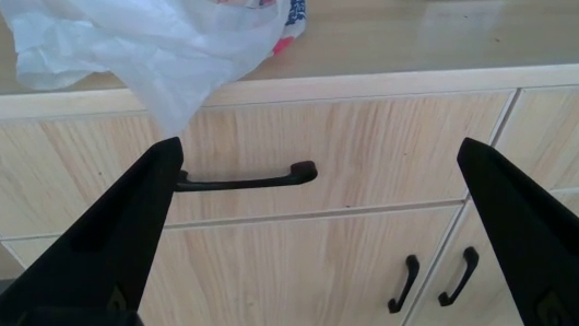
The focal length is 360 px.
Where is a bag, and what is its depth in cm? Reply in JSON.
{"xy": [155, 20], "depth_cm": 17.8}
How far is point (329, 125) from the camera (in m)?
0.260
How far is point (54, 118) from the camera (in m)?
0.233
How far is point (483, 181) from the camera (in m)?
0.111
